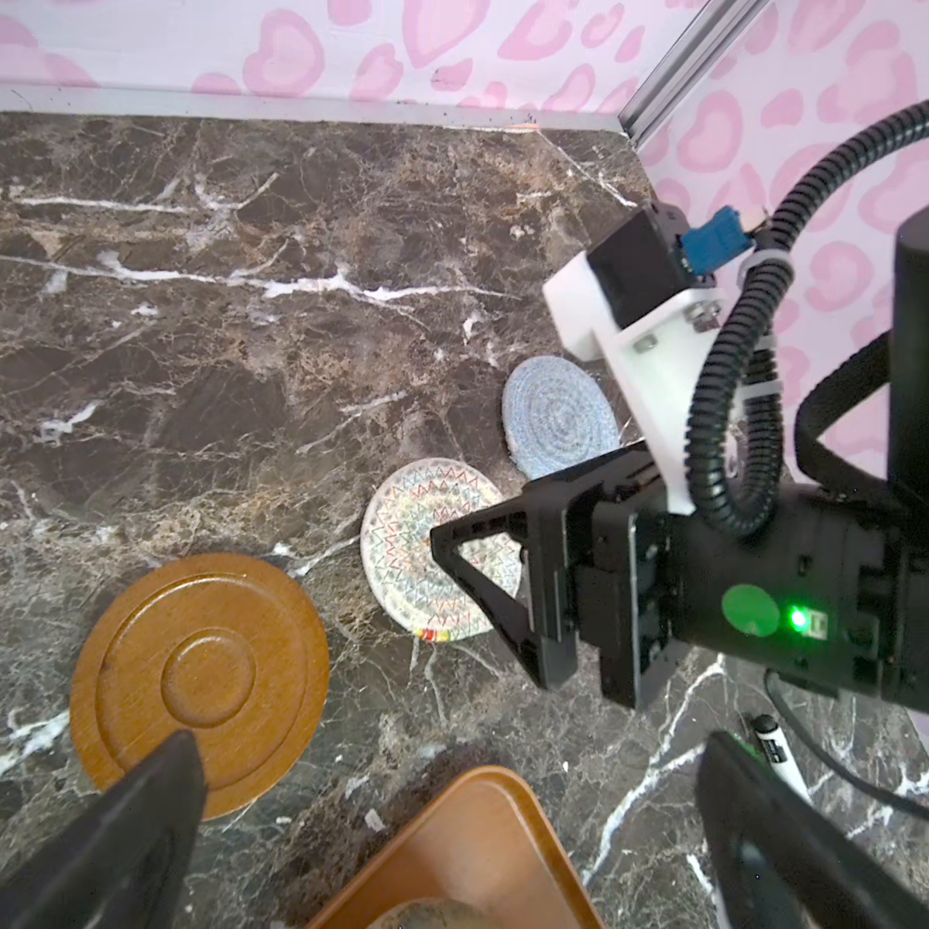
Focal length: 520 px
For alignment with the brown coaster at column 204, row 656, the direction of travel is left.
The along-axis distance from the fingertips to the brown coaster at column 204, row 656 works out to 123 millimeters.
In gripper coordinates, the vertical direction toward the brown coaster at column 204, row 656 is down.
